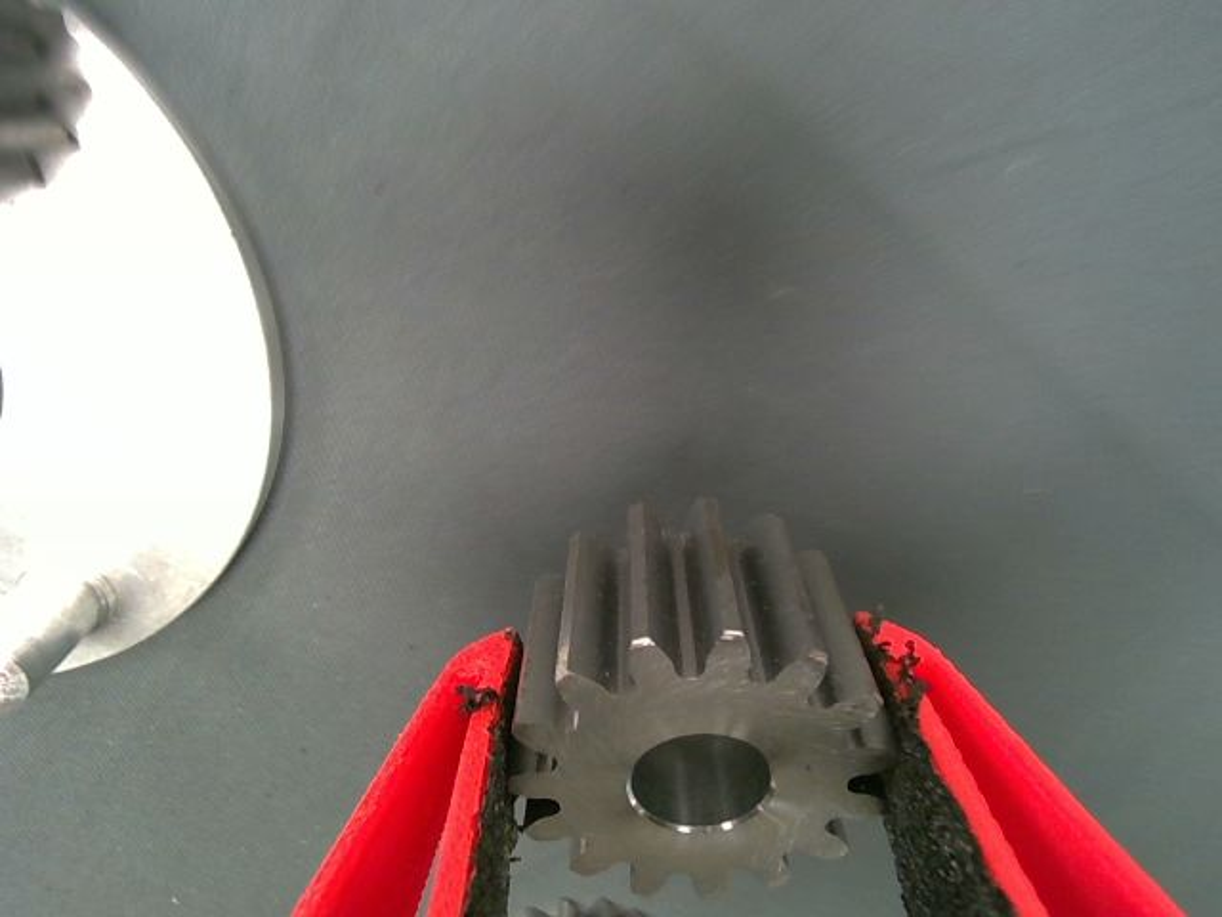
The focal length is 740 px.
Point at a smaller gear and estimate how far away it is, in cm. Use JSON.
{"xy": [697, 746], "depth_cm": 8.3}
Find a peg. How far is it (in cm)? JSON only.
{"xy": [60, 631], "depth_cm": 13.3}
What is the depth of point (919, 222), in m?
0.134
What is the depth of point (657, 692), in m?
0.073
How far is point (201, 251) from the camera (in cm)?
11.9
